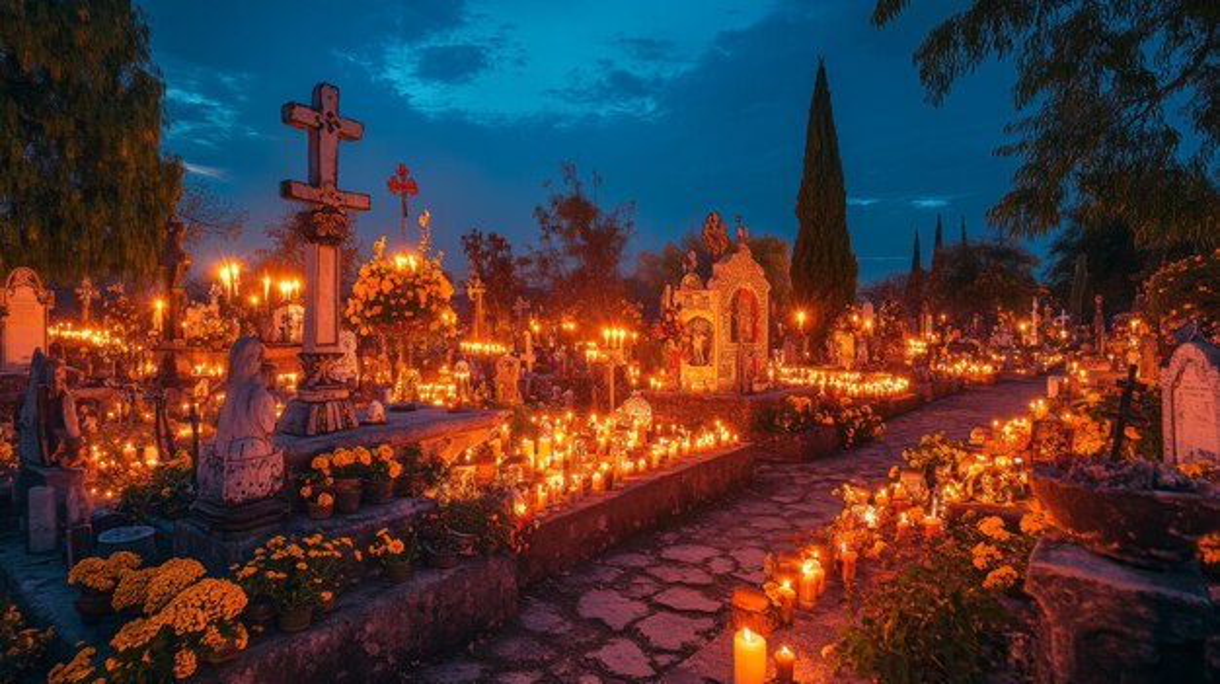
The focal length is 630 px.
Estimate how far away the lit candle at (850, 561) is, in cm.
583.6
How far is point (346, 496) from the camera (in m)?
5.24
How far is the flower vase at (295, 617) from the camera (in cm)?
389.6
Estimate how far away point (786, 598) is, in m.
4.96
